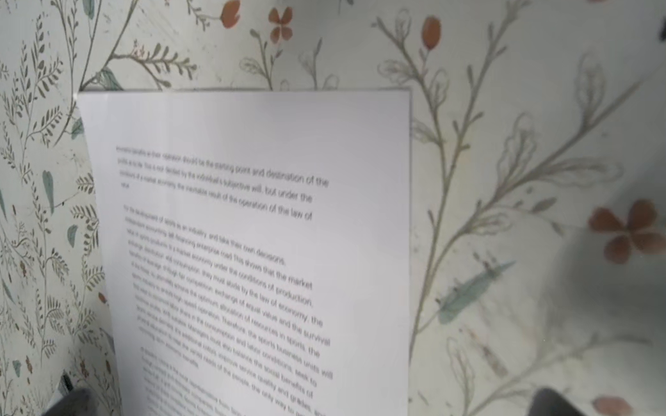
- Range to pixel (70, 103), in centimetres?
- Its depth is about 25.4 cm.
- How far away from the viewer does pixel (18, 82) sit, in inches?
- Roughly 11.6 in from the viewpoint.
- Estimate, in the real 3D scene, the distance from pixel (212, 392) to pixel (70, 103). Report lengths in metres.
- About 0.180 m, straight-line.
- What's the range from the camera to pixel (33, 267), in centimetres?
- It's roughly 35.7 cm from the lens.
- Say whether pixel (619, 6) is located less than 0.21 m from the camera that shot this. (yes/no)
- Yes.
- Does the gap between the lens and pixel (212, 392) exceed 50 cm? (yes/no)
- No.
